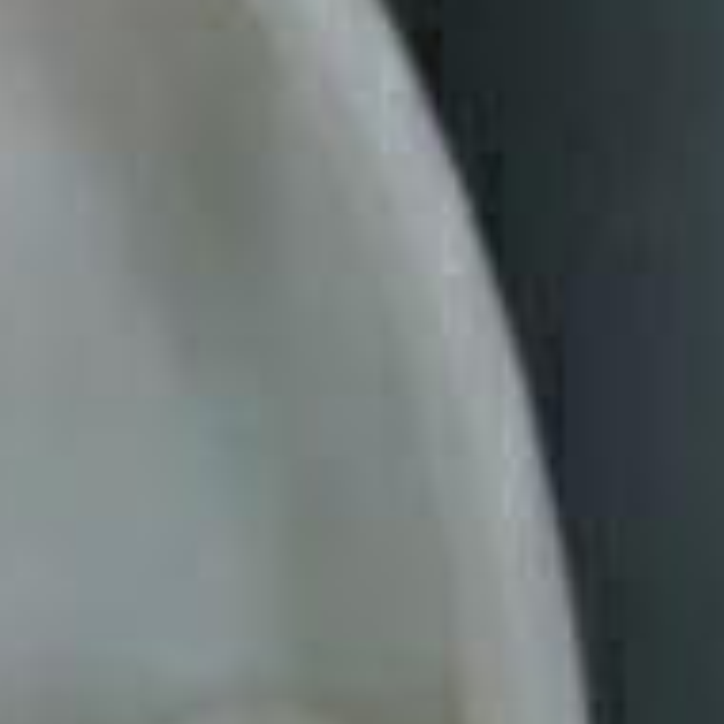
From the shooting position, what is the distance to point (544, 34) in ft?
0.350

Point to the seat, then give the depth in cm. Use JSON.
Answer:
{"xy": [34, 430], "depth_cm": 10.9}

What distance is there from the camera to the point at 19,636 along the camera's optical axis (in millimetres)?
109

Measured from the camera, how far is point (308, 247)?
11.0cm

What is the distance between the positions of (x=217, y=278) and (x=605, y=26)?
3.6 cm

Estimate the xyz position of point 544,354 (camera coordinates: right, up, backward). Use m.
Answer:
(0.016, 0.000, -0.108)

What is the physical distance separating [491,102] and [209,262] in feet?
0.085

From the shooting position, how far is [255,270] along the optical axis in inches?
4.31

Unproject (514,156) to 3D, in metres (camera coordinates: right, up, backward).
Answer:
(0.013, 0.010, -0.107)

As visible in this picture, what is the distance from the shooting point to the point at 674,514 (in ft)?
0.361

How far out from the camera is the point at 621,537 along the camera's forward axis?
4.31 inches

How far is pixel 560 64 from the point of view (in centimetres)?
10.7

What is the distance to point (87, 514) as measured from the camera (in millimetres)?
109

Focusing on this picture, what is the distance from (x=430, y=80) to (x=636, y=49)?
17 millimetres

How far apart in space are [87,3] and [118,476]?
0.079ft
